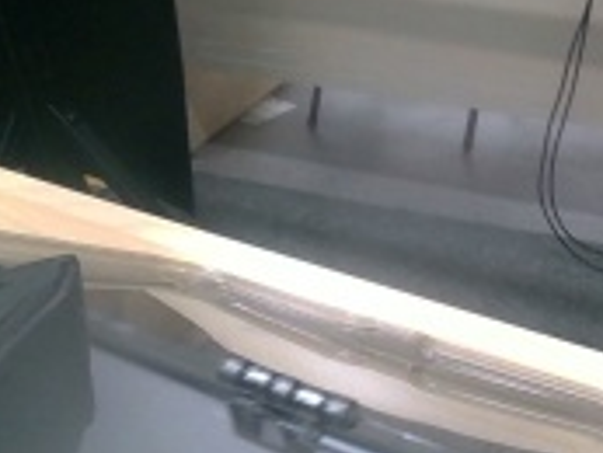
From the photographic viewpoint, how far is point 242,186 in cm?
178.1

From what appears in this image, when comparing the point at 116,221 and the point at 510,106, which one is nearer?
the point at 116,221

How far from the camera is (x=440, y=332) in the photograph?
1.105 ft

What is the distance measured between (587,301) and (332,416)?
45.14 inches

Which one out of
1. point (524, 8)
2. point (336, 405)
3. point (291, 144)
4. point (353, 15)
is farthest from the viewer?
point (291, 144)

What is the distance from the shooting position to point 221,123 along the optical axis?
2061 millimetres

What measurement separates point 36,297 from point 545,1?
4.180 ft

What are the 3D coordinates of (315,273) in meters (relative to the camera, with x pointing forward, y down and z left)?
(0.379, 0.024, -0.008)

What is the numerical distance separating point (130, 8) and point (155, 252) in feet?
3.129

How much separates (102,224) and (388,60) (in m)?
1.094

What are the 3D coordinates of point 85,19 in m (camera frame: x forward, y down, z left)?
(1.329, -0.354, 0.365)

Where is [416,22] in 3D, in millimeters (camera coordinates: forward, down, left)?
(1372, -371, -212)

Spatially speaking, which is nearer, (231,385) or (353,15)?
(231,385)

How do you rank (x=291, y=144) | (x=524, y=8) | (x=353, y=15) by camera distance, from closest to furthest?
(x=524, y=8)
(x=353, y=15)
(x=291, y=144)

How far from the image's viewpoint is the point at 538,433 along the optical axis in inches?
11.11

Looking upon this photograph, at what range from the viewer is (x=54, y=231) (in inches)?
17.22

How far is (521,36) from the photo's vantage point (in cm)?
127.5

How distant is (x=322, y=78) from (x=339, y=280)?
4.001ft

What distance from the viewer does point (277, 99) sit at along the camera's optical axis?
7.053 ft

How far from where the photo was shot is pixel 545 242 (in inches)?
57.14

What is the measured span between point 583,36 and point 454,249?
0.469 metres

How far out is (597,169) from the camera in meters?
1.636

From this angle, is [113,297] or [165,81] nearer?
[113,297]
